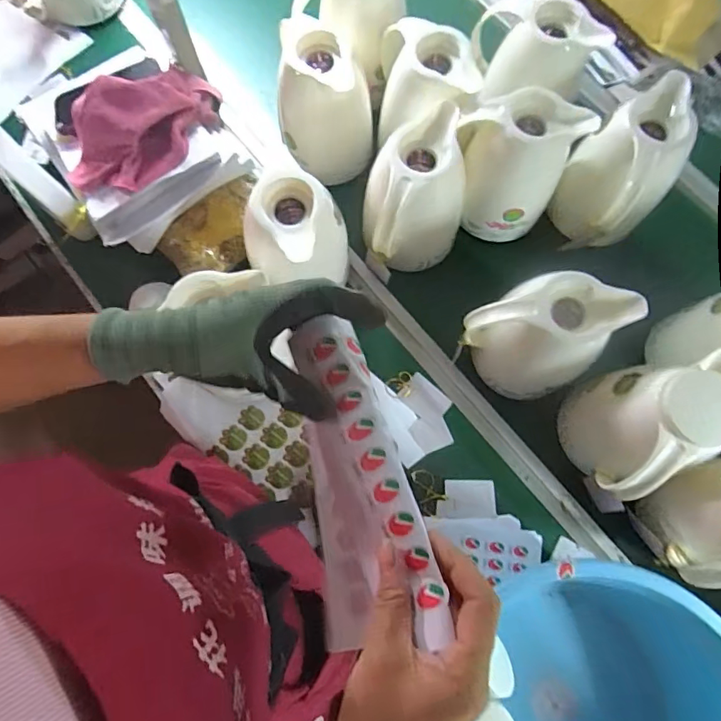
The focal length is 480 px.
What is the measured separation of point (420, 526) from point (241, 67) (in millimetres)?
1181

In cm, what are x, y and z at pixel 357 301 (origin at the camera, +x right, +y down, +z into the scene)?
(-0.3, -4.3, 35.0)

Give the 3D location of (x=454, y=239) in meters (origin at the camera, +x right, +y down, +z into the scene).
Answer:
(0.146, -0.187, 0.743)

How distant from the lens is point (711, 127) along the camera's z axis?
82.1 cm

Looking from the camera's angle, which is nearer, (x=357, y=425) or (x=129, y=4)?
(x=357, y=425)

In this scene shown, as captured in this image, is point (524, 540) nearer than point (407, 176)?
No

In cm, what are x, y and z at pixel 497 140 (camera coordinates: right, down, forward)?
(18.0, -28.9, 63.3)

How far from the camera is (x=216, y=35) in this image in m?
1.120

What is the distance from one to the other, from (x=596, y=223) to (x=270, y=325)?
0.553 m

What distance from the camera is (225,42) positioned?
111.9cm

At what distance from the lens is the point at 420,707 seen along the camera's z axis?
0.815ft

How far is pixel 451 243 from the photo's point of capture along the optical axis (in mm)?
744

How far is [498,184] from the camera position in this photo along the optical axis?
688mm

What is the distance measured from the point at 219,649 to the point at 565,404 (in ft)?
1.801

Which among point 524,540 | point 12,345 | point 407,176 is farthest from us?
point 524,540

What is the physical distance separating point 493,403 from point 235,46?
101.2 centimetres

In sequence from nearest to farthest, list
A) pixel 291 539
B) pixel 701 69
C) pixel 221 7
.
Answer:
pixel 291 539 → pixel 701 69 → pixel 221 7

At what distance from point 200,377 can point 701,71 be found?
0.989 m

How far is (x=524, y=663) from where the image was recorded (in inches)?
25.77

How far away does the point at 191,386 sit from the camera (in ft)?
2.349

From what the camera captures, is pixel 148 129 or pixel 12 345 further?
pixel 148 129

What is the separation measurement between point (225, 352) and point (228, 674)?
0.193 m

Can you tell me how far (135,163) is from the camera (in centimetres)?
64.6
